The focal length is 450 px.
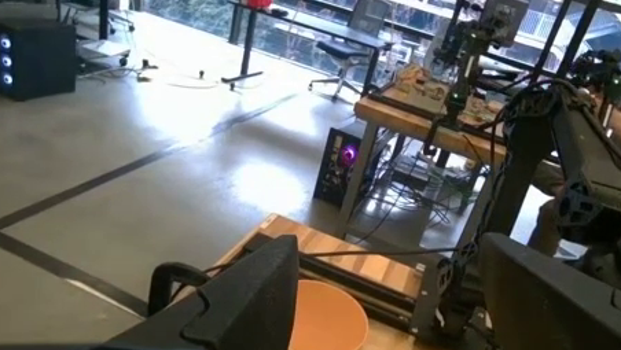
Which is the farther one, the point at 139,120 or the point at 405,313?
the point at 139,120

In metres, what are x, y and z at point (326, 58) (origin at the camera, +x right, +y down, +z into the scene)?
(0.176, -1.202, 4.598)

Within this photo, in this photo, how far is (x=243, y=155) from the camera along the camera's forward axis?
3.102 metres

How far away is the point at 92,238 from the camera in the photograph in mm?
2052

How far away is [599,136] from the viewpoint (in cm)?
44.3

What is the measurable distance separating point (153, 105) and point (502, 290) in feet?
12.156

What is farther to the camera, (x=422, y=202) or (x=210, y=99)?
(x=210, y=99)

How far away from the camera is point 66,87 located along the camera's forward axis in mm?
3350

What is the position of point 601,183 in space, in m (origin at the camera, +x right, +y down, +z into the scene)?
(0.256, 0.007, 0.366)

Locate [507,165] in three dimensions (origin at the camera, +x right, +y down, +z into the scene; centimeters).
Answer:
(27.4, -1.3, 59.2)

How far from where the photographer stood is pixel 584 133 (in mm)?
441

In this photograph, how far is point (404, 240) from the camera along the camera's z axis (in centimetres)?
245.8

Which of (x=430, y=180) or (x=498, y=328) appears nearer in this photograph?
(x=498, y=328)

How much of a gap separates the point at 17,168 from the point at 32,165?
0.231 ft

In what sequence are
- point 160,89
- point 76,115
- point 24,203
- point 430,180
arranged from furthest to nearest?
1. point 160,89
2. point 76,115
3. point 430,180
4. point 24,203

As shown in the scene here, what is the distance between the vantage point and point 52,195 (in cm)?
227.0

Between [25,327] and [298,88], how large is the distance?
11.736 ft

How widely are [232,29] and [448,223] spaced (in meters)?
3.160

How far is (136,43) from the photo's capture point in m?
4.536

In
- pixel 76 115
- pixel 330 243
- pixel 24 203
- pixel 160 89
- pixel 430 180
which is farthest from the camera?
pixel 160 89

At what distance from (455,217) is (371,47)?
1874 millimetres

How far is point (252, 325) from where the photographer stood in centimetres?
7.1

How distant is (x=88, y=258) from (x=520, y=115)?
1.862 m
